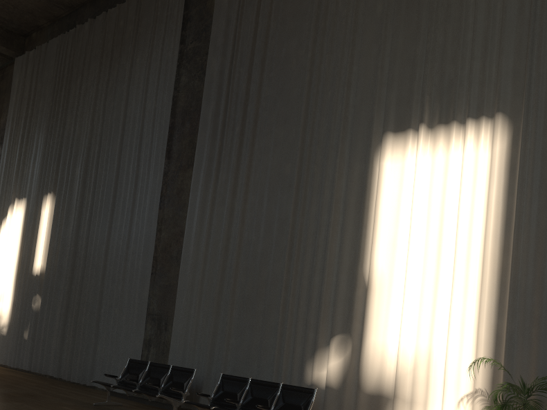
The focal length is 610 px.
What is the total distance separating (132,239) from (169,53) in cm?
384

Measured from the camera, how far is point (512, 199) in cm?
731

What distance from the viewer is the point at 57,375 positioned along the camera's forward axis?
13.2 m

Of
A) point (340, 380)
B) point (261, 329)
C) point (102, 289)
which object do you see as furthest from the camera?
point (102, 289)

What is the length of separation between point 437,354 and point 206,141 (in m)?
6.05

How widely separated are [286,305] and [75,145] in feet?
25.9

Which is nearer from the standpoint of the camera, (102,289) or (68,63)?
(102,289)

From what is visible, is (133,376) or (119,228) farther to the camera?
(119,228)

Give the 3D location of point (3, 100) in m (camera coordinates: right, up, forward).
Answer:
(-8.03, 3.06, 18.82)

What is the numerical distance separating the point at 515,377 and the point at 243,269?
15.6 ft

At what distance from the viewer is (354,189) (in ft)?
29.2

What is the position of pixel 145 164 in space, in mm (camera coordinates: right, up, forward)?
(-2619, 807, 12700)

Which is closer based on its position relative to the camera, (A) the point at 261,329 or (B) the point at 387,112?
(B) the point at 387,112

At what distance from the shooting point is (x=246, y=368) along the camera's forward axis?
31.0 feet

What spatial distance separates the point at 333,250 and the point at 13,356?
386 inches

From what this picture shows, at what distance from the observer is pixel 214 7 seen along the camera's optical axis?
12251 mm

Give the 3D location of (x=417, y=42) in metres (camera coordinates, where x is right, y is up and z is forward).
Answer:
(1.99, 2.20, 8.80)

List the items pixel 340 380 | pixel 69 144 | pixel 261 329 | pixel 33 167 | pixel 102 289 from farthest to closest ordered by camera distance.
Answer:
pixel 33 167, pixel 69 144, pixel 102 289, pixel 261 329, pixel 340 380

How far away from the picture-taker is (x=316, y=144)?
960 cm

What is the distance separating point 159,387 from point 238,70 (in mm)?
5718

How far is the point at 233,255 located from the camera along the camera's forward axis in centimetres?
1032

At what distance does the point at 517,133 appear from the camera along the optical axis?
7506 millimetres

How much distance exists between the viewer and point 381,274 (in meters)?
8.25
